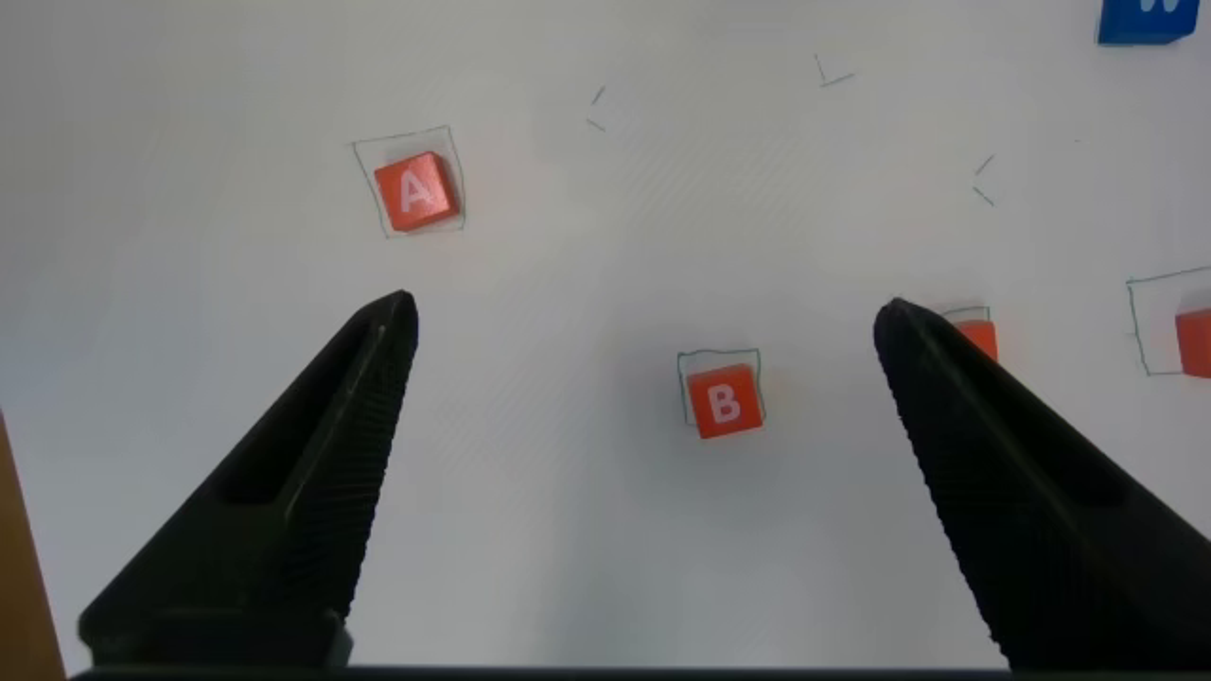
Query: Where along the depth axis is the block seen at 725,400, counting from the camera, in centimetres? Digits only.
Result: 28.8
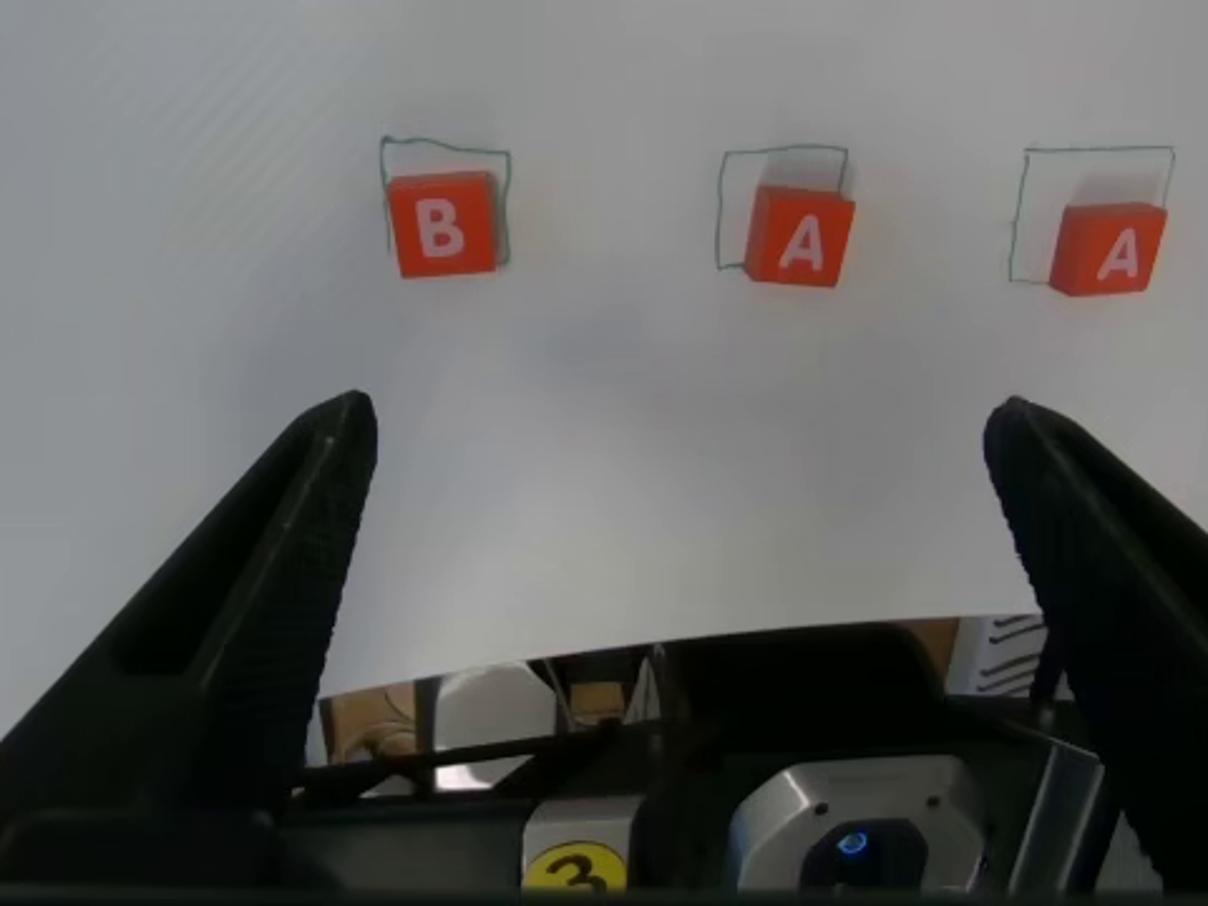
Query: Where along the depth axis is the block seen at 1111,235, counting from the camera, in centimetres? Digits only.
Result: 27.8
